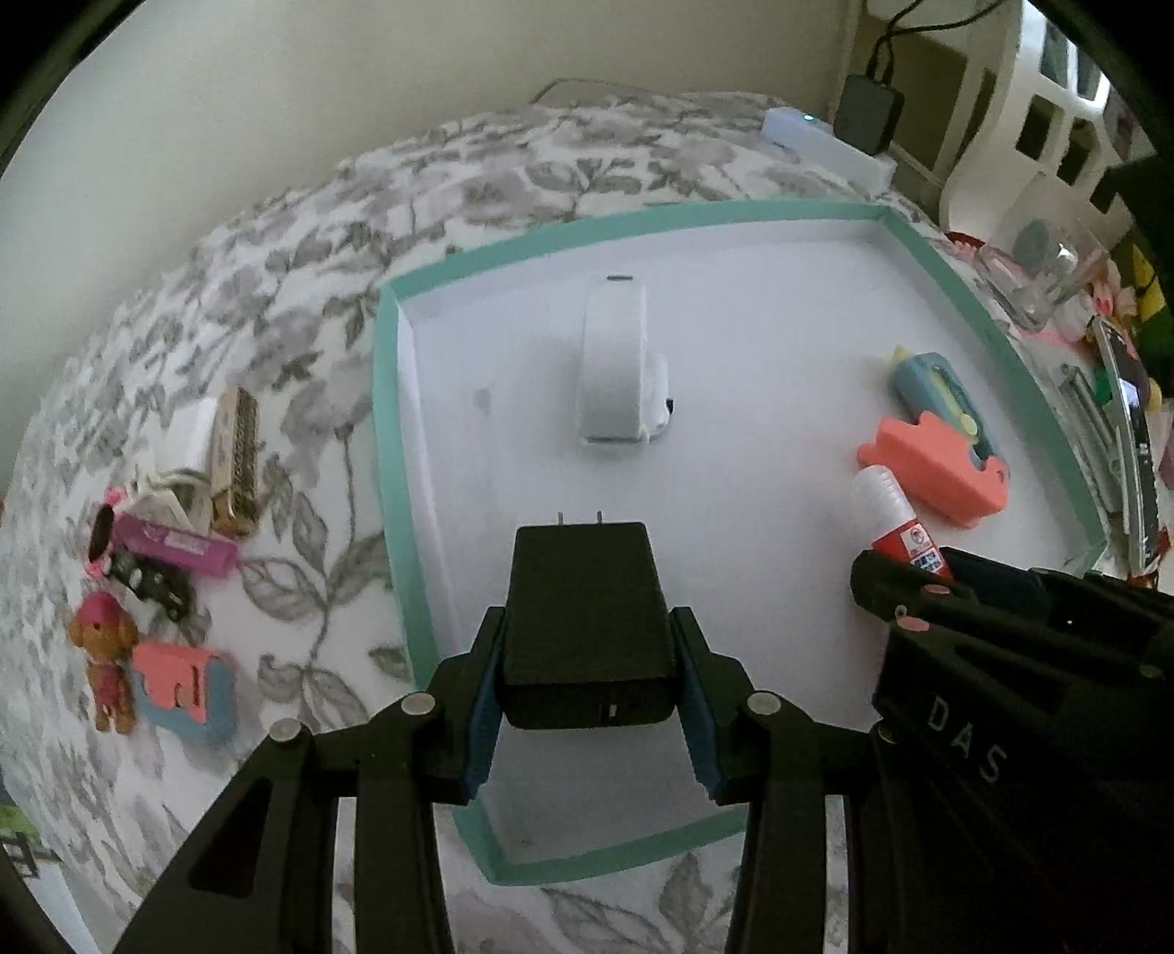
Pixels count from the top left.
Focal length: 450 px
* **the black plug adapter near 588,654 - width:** 1.5 inches
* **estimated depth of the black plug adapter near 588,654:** 3.7 inches
